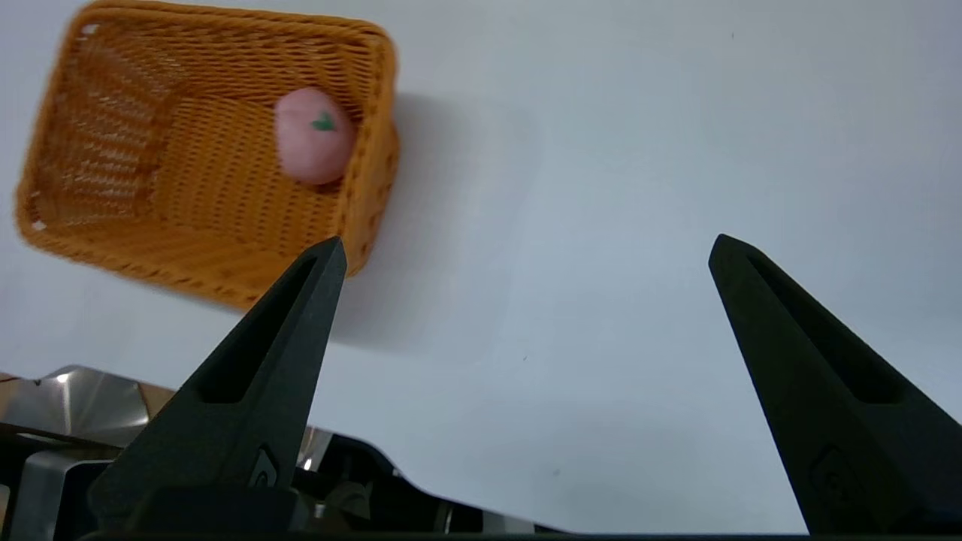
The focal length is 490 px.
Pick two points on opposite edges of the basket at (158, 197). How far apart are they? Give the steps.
Real size ≈ 24.3 cm
Edges: (46, 94), (390, 189)
Size in the image = √((390 - 46)² + (189 - 94)²) = 357 px
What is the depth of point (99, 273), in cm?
38.3
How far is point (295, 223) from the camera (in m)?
0.366
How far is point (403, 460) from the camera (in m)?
0.339
